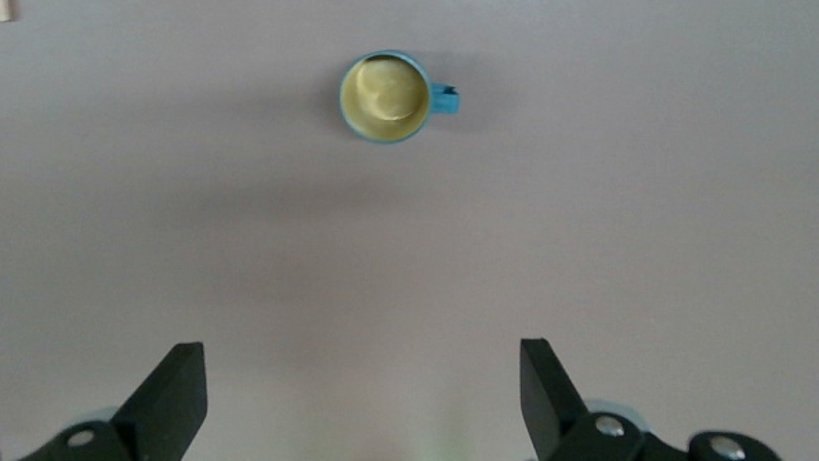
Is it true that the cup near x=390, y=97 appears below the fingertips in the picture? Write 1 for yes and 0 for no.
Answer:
0
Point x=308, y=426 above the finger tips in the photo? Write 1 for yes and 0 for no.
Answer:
0
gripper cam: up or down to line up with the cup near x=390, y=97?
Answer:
up
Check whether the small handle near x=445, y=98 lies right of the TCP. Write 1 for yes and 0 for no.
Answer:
1
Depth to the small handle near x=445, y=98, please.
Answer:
roughly 52.3 centimeters
